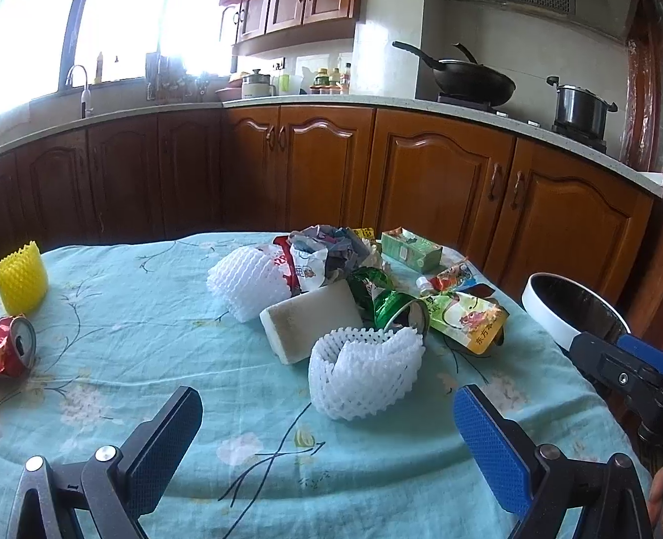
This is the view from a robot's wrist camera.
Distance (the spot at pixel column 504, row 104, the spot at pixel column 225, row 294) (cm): 145
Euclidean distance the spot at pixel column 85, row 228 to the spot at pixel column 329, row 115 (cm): 111
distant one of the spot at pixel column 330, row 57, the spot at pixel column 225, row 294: spot at pixel column 330, row 57
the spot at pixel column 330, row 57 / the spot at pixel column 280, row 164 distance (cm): 86
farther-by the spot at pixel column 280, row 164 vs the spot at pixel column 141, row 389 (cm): 105
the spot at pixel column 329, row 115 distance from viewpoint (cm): 106
